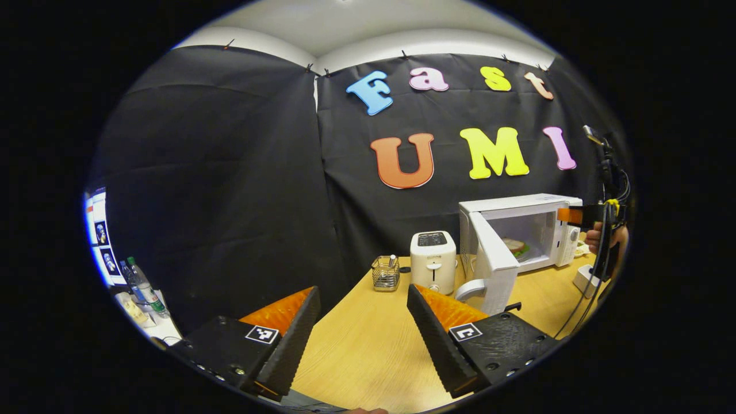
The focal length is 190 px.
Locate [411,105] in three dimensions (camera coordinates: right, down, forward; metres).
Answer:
(0.251, -0.633, 0.819)

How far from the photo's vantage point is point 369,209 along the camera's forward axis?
3.060 feet

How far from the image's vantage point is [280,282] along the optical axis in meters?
0.682

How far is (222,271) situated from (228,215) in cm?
23.5

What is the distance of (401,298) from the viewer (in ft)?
1.519

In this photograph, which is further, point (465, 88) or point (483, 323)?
point (465, 88)

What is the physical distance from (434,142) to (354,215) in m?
0.600

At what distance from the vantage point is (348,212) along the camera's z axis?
38.18 inches

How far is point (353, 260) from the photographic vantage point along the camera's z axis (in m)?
1.008

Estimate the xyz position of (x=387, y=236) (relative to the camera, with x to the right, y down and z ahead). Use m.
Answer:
(0.117, 0.158, 0.931)

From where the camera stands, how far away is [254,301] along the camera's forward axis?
1.831 ft

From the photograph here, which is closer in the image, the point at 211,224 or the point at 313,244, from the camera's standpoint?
the point at 211,224

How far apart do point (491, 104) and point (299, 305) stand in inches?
46.78

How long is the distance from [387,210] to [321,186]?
0.365m

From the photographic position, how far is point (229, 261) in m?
0.510

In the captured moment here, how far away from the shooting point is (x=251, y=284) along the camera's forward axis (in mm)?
568

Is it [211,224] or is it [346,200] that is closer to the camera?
[211,224]
